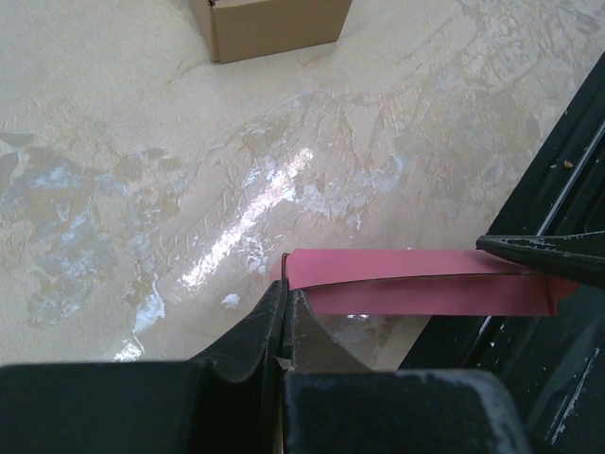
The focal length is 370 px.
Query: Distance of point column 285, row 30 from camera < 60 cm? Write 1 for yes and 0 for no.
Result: 1
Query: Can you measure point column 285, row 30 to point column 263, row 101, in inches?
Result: 1.9 in
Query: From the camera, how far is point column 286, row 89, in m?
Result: 0.262 m
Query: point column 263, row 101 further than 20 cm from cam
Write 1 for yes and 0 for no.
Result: 1
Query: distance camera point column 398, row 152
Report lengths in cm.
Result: 26.4 cm
